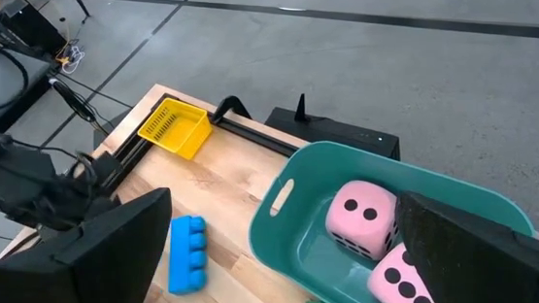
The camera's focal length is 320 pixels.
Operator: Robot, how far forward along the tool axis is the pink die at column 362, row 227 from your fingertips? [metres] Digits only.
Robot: 0.242
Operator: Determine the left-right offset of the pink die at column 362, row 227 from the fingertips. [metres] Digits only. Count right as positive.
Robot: +0.124
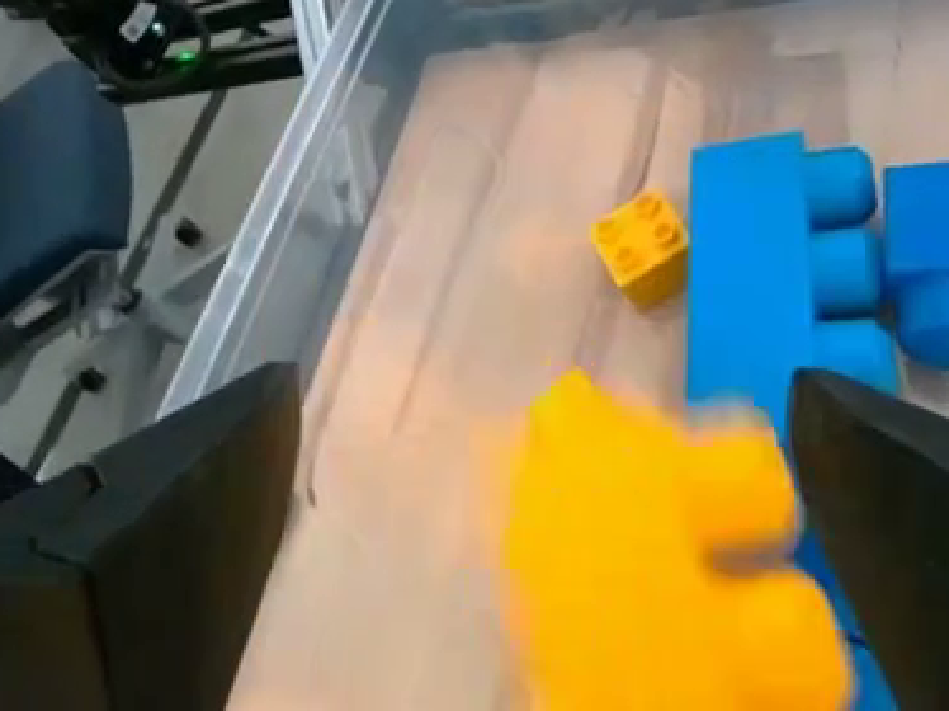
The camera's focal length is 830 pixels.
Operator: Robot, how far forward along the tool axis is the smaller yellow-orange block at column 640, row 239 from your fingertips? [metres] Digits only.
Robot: 0.190
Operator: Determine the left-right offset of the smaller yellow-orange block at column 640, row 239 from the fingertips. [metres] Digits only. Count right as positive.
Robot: +0.052
